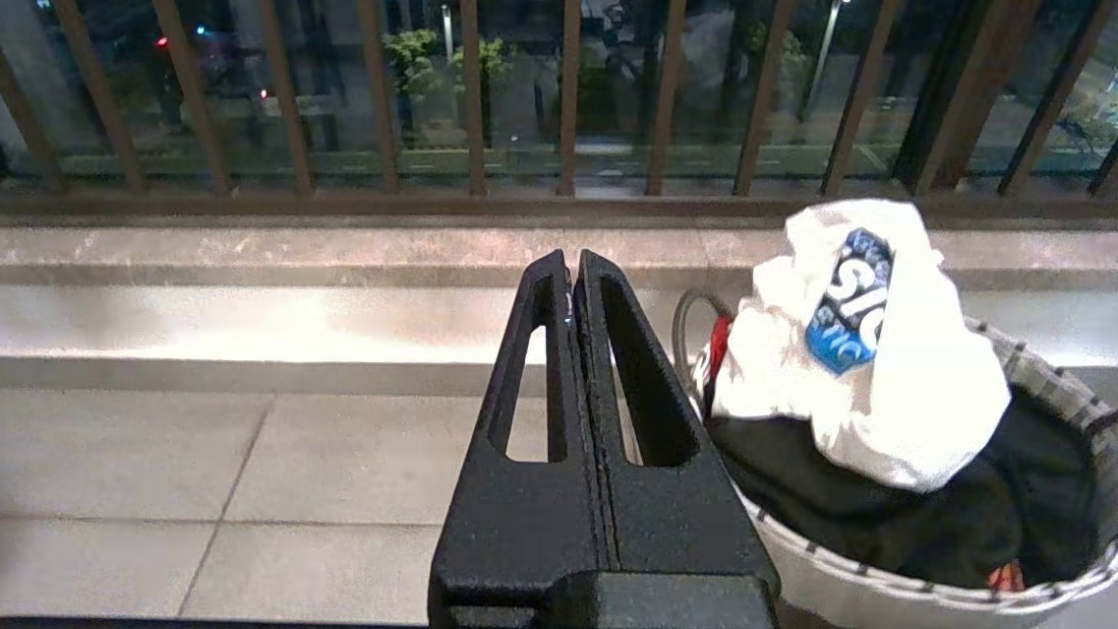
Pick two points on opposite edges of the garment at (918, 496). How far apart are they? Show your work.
True size ~ 27.4 cm
Edges: (771, 512), (1094, 478)
Size in pixels = sqrt((1094 - 771)**2 + (512 - 478)**2) = 325 px
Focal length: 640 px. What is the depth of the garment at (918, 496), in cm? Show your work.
Distance = focal length * true size / size in pixels = 640 * 27.4 / 325 = 54.0 cm
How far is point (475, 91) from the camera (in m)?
0.847
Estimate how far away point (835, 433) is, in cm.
54.8
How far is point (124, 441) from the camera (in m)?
1.008
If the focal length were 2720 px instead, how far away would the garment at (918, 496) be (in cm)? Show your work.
Distance = focal length * true size / size in pixels = 2720 * 27.4 / 325 = 229.3 cm
